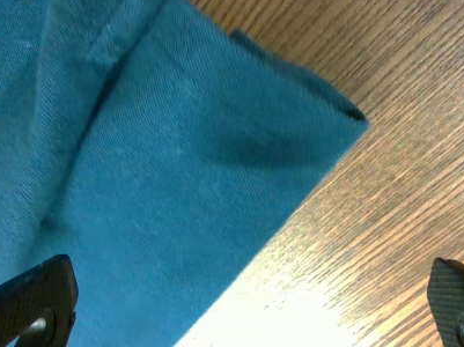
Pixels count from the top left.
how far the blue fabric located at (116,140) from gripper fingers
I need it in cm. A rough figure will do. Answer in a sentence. From the end effector fingertips to the blue fabric located at (116,140) it is 9 cm.
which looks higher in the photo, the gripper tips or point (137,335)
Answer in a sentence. The gripper tips are higher in the photo.
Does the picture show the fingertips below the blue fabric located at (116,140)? Yes.
